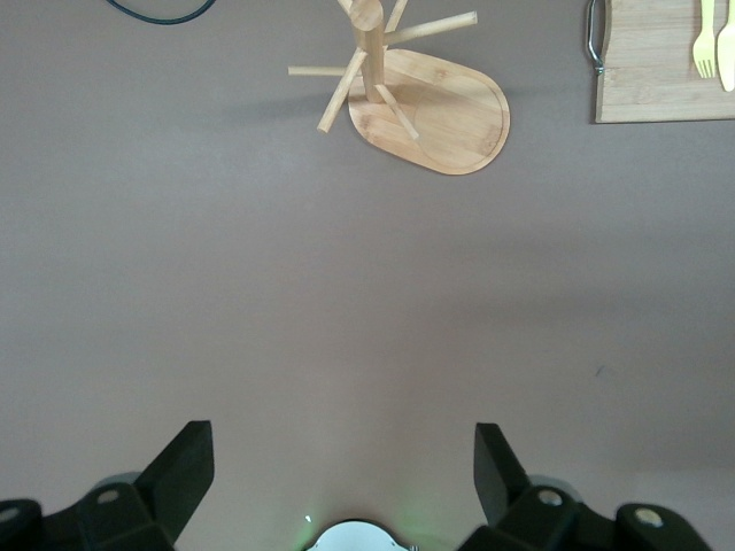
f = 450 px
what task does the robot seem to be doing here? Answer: it's not clear, but it may be getting ready to handle the wooden kitchen items, since the gripper is open and empty.
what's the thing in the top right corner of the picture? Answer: it's a light wooden board with a metal handle and a pale fork and another utensil on it.
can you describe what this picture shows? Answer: a plain grey surface with a wooden peg stand on an oval base near the top, a wooden board with utensils at the top right, a bit of dark cable at the top left, and two black gripper fingers at the bottom.
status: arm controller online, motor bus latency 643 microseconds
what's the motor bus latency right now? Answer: 643 microseconds
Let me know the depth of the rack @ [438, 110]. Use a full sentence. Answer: The picture puts the rack @ [438, 110] at a depth of 59.4cm.
